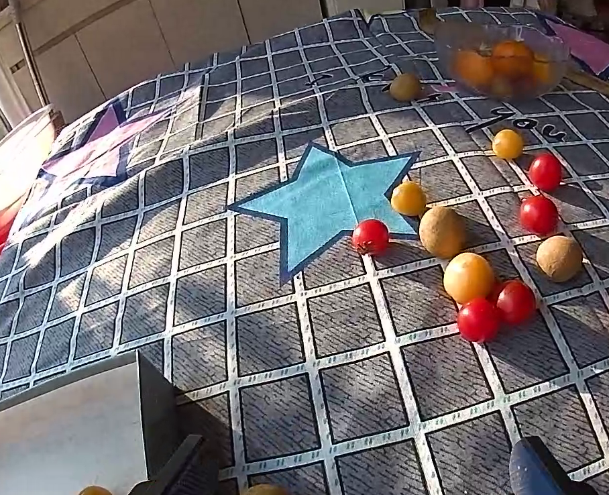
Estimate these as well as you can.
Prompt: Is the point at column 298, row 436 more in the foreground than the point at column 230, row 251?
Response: yes

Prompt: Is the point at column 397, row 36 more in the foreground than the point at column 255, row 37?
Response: yes

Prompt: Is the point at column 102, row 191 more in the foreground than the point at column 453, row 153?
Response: no

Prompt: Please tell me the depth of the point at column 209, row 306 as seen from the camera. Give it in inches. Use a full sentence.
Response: From the viewpoint of this photo, the point at column 209, row 306 is 9.0 in away.

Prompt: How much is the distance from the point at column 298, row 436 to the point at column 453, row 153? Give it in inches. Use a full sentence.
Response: Measured in 3D, the distance from the point at column 298, row 436 to the point at column 453, row 153 is 8.4 in.

